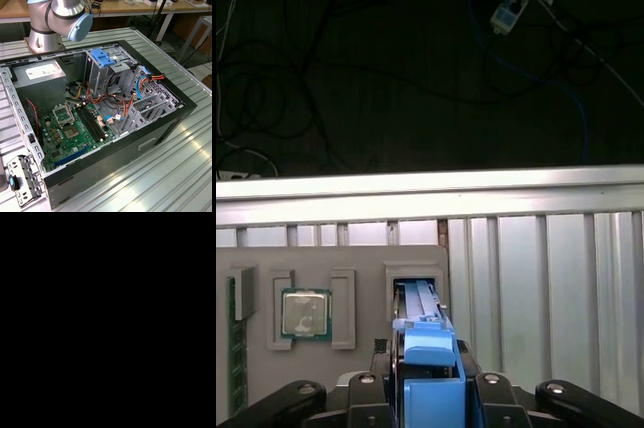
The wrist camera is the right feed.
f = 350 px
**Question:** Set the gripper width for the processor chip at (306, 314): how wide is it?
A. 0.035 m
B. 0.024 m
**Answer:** A

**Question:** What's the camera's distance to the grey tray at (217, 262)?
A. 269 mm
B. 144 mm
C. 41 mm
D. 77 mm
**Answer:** A

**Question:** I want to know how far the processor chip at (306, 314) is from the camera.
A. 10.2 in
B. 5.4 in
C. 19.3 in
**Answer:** A

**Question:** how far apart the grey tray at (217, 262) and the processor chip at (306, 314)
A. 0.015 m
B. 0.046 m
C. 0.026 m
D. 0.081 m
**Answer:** D

